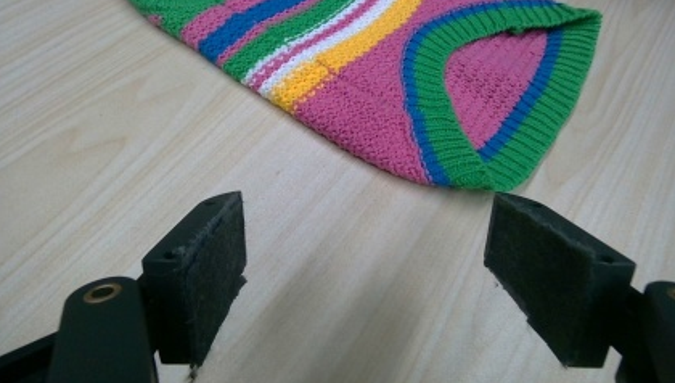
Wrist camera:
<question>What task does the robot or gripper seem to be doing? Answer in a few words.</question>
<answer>Handling a knitted garment</answer>
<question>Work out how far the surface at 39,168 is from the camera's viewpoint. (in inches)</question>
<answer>Estimated at 5.8 inches.</answer>
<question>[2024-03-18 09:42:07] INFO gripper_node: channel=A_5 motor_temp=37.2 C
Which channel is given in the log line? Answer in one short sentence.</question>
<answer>The channel is A_5.</answer>
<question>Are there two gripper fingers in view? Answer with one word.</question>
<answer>Yes</answer>
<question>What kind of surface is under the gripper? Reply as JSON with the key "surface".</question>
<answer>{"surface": "light wood-grain surface"}</answer>
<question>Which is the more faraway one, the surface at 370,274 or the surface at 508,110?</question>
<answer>The surface at 508,110 is the farther one.</answer>
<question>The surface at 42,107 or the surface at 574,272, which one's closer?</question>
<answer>The surface at 574,272 is nearer the lens.</answer>
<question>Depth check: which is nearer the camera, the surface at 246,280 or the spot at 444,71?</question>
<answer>The surface at 246,280 is closer.</answer>
